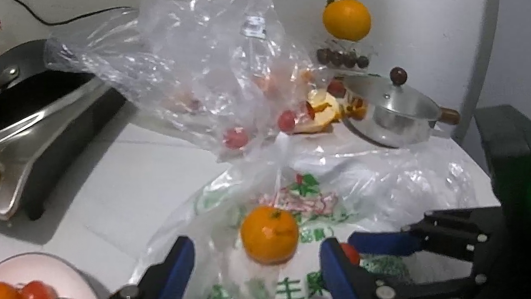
With one ping from a sonar on the camera, would it pick up the echo off the lid after the one off the tangerine near [270, 234]?
Options: yes | no
Answer: yes
If I want to set a napkin beside the tangerine near [270, 234] on the side away from the lid, which side of the tangerine near [270, 234] is that in the image, right or left?
Options: left | right
Answer: left
Which way, left or right, would the tangerine near [270, 234] travel in the picture if someone kicked it straight at the lid?
Options: left | right
Answer: right
Imagine walking toward the camera from a point far beyond both objects along its line of sight. Which would you reach second, the lid or the tangerine near [270, 234]?
Options: the tangerine | the lid
Answer: the tangerine
Sliding a ruler held flat across the picture from its top edge downward, which of the lid or the tangerine near [270, 234] does the ruler reach first?
Options: the lid | the tangerine
Answer: the lid
